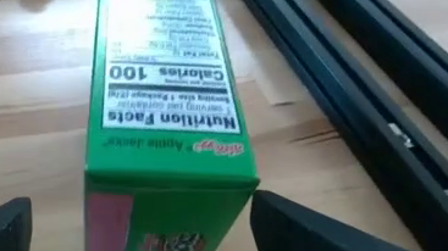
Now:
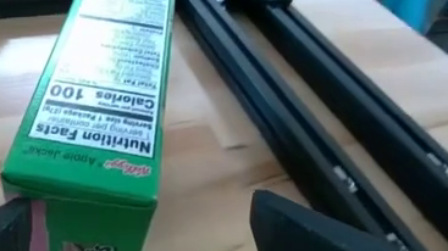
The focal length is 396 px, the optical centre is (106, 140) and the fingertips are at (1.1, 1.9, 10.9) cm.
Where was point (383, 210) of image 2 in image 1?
[441, 164]
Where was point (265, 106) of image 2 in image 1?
[318, 66]
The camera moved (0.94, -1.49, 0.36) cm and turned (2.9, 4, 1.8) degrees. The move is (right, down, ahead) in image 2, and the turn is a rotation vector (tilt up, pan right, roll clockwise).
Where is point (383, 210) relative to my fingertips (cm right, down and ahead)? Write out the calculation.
In image 1: (441, 164)
Lens distortion: small
Without the rotation = (441, 164) rotated by (-2.9, -4, -1.8) degrees = (398, 173)
Shift in y = 173 − 210 = -37 px
Pixels from centre = 173 − 140 = 33 px
Depth = (focal length × move down − pixels from centre × move ahead) / shift = (396 × (-1.49) − 33 × 0.36) / (-37) = (-590.04 − 11.88) / (-37) = -601.92 / (-37) = 16.3 cm
Right of the camera ≈ 11.6 cm
Down from the camera ≈ 2.9 cm
From the fingertips = (right, down, depth) − fingertips = (11.6, 2.9, 16.3) − (1.1, 1.9, 10.9) = (10.5, 1.0, 5.4) cm
Would closing now pinch that exact spot? no
